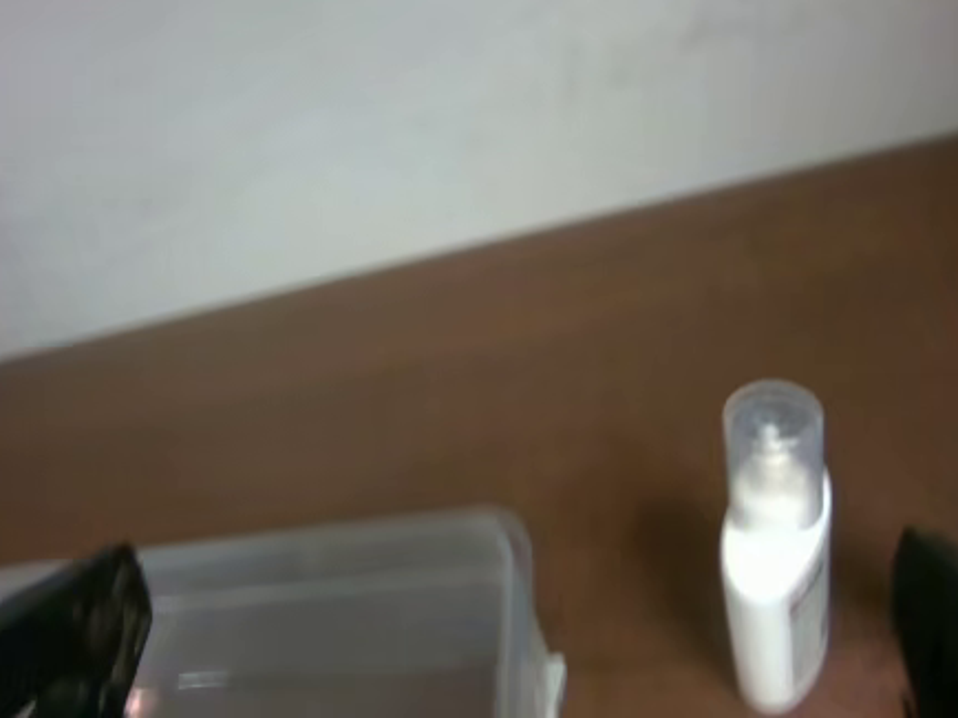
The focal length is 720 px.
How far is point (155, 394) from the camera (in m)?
0.617
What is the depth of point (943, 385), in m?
0.388
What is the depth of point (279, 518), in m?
0.456
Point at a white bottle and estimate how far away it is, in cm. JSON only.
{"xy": [773, 420], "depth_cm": 22.7}
